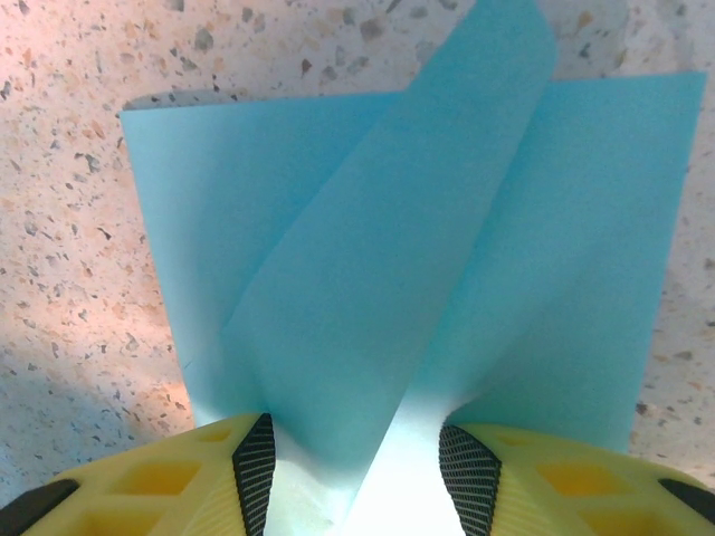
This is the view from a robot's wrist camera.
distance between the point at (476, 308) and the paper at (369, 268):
0.020 m
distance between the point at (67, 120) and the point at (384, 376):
0.082 m
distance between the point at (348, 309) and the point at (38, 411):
0.109 m
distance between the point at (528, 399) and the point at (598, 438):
0.014 m
